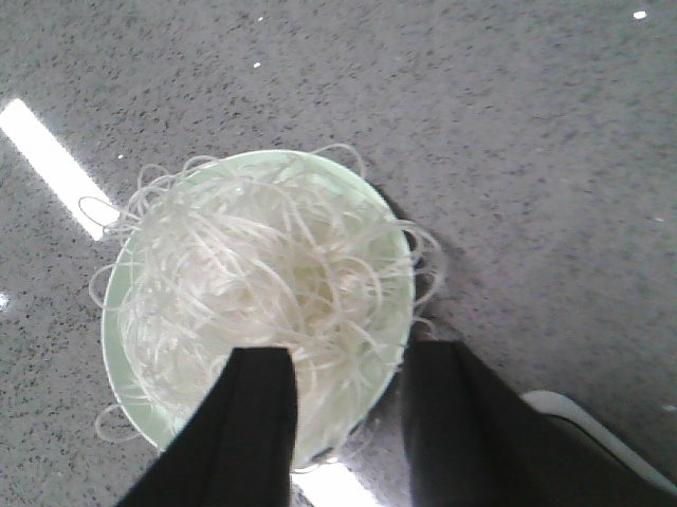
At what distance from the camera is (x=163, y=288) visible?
0.298 meters

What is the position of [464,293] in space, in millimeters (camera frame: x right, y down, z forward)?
(71, 28, 285)

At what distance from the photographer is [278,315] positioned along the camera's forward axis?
26.6 centimetres

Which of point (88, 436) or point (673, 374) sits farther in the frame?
point (88, 436)

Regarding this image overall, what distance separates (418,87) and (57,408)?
0.300 meters

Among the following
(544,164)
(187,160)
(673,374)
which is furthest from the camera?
(187,160)

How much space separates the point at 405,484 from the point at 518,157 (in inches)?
7.45

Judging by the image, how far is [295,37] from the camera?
369 millimetres

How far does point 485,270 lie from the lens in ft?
0.942

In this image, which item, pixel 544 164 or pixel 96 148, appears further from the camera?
pixel 96 148

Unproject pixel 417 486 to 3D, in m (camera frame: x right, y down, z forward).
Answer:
(0.014, 0.041, 0.088)

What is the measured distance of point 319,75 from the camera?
35.4cm

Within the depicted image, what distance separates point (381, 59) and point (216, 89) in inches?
4.64

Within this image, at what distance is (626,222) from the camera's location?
28.0 cm

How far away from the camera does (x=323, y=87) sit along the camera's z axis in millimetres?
350

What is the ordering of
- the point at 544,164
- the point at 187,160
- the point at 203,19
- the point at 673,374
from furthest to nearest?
the point at 203,19 > the point at 187,160 > the point at 544,164 > the point at 673,374

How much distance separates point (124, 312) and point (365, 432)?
15.6 centimetres

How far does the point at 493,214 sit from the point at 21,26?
0.411 m

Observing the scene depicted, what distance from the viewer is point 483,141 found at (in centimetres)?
31.2

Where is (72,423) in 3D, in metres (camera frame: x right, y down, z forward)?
(-0.158, 0.109, 0.315)

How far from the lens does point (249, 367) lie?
10.0 centimetres

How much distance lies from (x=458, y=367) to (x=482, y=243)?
202mm

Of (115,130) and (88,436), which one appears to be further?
(115,130)
